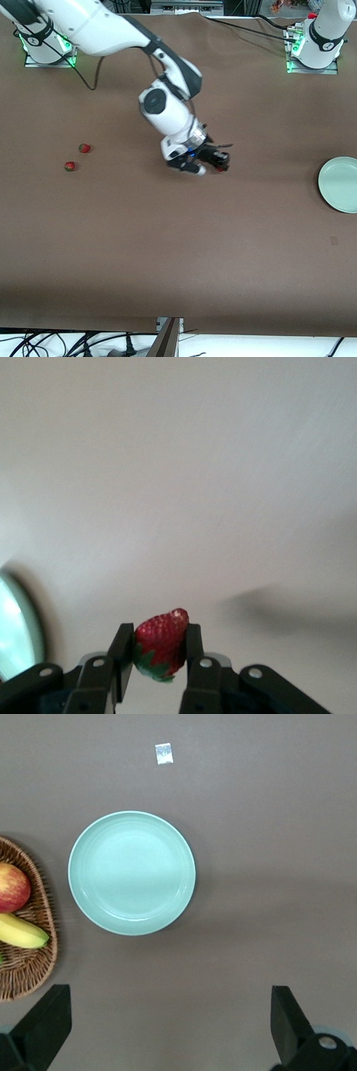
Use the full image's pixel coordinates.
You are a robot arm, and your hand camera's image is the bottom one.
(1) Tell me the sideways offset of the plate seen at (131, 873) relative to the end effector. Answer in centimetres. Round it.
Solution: Roughly 9 centimetres left for the plate seen at (131, 873).
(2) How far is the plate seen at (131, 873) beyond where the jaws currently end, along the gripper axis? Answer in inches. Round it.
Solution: 15 inches from the fingertips.
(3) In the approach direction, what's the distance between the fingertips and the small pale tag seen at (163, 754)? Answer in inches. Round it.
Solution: Estimated 15 inches.
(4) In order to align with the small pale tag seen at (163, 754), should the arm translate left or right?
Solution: Left, no doubt.
